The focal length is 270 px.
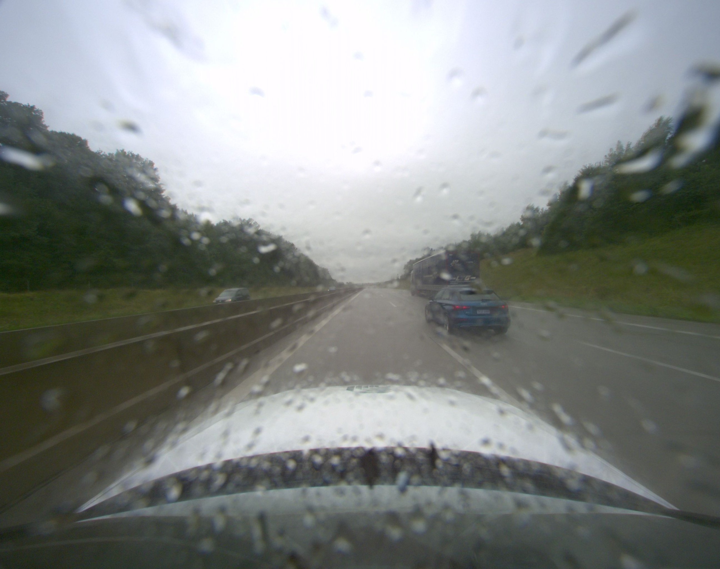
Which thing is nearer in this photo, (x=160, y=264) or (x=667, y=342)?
(x=667, y=342)

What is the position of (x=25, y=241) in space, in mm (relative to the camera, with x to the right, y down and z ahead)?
(-39267, -4798, 31193)

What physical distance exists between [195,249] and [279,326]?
58438 millimetres

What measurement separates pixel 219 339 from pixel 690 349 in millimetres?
9690

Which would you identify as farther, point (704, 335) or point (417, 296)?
point (417, 296)

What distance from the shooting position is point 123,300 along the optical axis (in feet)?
97.4

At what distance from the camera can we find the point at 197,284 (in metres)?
58.4

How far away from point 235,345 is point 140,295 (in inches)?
1464

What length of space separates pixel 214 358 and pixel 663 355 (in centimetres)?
849

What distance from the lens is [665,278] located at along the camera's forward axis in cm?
1569

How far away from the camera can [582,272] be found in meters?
24.4

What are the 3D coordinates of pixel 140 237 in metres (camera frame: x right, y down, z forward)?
(-37.31, -7.49, 44.85)

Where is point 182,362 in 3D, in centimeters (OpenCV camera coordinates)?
(-260, 112, 383)

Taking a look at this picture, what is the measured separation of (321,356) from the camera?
18.8 ft

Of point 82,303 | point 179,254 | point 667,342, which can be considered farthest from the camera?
point 179,254

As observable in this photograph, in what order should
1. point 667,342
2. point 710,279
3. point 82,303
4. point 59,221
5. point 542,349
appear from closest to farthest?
1. point 542,349
2. point 667,342
3. point 710,279
4. point 82,303
5. point 59,221

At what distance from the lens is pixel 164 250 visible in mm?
53041

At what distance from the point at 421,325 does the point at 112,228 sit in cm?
5184

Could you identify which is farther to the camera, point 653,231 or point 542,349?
point 653,231

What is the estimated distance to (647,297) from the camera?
1486 centimetres

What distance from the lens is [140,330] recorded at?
6.55 metres

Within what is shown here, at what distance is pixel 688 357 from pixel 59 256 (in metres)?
54.0

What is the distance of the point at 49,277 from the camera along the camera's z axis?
31667 mm
